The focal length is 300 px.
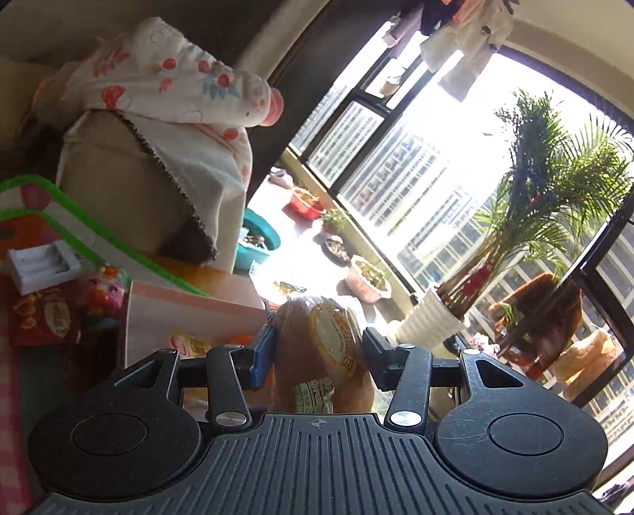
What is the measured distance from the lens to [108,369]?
197 millimetres

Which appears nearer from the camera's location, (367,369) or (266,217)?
(367,369)

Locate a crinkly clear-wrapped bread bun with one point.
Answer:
[321, 344]

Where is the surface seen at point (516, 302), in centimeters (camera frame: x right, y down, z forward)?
(127.0, 26.3, 157.6)

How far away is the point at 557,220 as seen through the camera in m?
1.295

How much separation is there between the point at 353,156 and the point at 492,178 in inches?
52.92

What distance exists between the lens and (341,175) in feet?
9.104

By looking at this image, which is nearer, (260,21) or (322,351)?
(322,351)

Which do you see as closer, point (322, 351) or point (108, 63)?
point (322, 351)

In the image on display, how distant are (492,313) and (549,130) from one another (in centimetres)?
125.4

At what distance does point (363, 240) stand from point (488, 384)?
2.307m

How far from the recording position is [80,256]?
9.76 inches

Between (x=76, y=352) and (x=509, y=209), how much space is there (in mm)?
1836

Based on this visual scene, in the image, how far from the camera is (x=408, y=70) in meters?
2.210

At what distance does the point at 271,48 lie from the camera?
55.1 cm

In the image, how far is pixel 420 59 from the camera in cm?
214.8

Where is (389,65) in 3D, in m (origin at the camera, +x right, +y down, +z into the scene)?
(0.721, -1.972, 2.444)

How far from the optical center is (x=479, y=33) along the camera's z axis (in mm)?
1272
